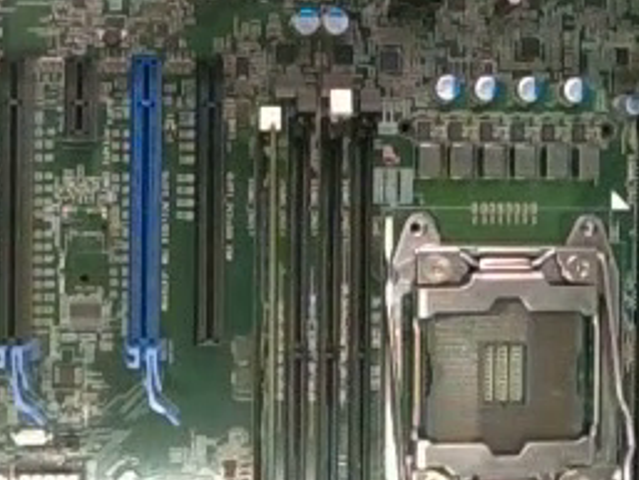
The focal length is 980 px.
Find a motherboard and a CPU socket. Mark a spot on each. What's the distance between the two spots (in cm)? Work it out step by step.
Motherboard: pixel (187, 230), depth ~ 32.1 cm
CPU socket: pixel (505, 409), depth ~ 32.2 cm
Difference across the image ~ 12.0 cm
Depth difference = 32.2 - 32.1 = 0.1 cm
Total distance = sqrt(difference across the image**2 + depth difference**2) = sqrt(12.0**2 + 0.1**2) = 12.0 cm
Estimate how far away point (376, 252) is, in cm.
32.3
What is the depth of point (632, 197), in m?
0.33
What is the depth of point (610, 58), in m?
0.33
